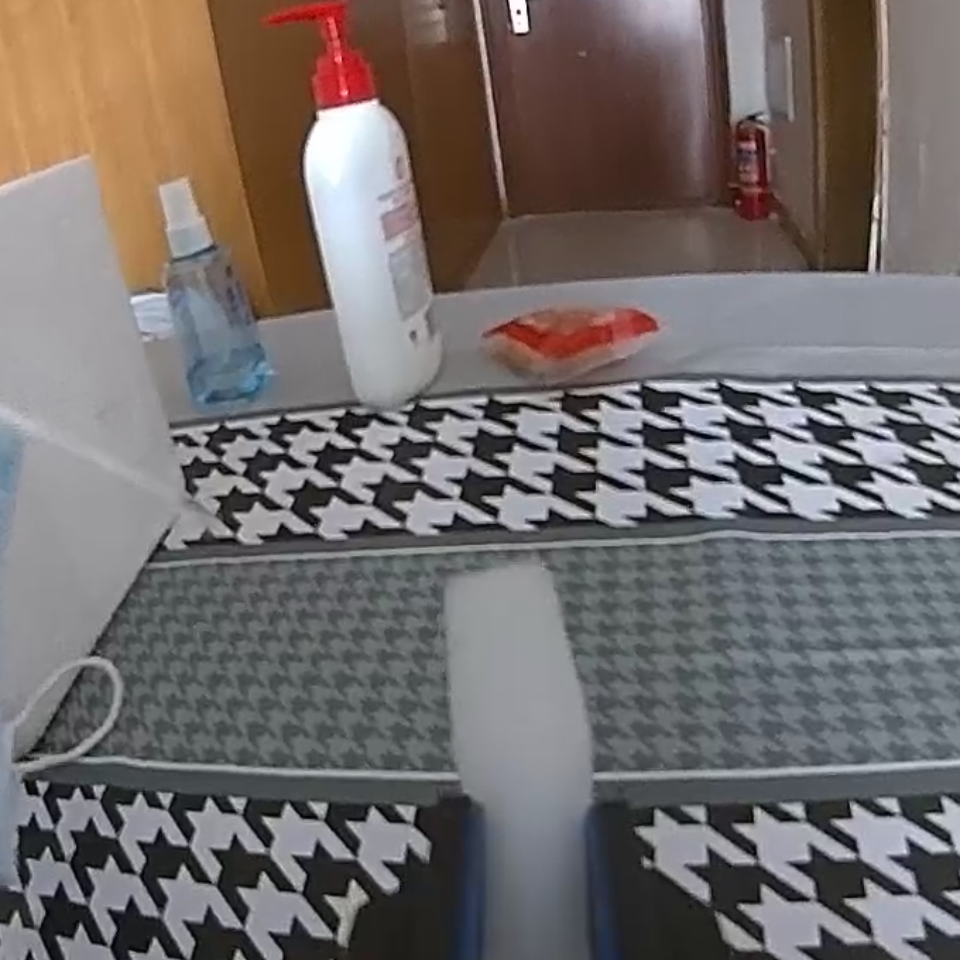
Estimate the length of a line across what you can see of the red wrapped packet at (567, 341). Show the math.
Actual span ≈ 8.8 cm
Opposite edges: (490, 357), (659, 323)
Apparent span = √((659 - 490)² + (357 - 323)²) = 172 px
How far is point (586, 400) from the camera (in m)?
0.391
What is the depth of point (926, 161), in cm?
146.6
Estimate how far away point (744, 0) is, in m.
2.907
